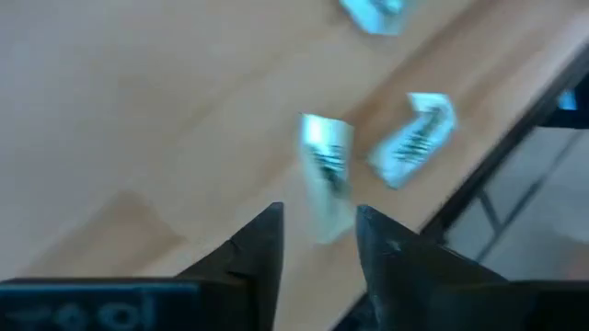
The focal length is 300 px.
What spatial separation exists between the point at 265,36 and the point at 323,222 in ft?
0.311

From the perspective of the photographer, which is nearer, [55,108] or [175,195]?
[55,108]

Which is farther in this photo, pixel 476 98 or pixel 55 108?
pixel 476 98

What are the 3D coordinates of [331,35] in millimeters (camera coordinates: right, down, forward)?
(17, -64, 142)

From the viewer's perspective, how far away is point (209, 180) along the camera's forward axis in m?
0.128

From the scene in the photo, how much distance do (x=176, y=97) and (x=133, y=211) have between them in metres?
0.048

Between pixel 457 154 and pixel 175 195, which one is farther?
pixel 457 154

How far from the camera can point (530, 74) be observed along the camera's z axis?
0.220 metres

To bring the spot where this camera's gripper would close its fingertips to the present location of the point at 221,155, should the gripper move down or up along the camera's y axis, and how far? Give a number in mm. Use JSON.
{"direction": "up", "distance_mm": 25}

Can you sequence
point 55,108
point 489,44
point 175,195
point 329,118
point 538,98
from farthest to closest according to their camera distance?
point 538,98 → point 489,44 → point 329,118 → point 175,195 → point 55,108

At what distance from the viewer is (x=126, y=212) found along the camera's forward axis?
0.381 ft

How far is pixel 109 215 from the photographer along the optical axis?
0.114m

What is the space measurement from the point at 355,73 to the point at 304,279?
11.1 cm

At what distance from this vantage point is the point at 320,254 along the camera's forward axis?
0.531 ft

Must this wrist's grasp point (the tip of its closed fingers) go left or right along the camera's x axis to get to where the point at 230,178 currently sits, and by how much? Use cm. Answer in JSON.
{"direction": "left", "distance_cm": 3.9}

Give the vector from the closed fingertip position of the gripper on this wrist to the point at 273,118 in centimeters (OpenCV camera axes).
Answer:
(-2.1, -4.2, 2.7)

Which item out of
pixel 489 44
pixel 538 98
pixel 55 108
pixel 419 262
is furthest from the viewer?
pixel 538 98

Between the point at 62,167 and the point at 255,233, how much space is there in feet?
0.257

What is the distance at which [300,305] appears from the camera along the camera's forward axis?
0.162 metres

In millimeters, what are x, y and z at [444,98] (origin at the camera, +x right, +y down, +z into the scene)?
(82, -39, 165)

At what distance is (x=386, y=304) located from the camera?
8.1 centimetres

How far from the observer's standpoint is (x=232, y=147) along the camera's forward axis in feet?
0.427

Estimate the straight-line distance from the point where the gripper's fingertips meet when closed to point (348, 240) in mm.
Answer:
66

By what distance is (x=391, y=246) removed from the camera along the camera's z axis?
0.076 metres

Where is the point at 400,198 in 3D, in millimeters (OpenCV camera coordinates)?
(63, 18, 182)

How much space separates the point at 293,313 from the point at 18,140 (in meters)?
0.141

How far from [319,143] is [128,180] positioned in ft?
0.275
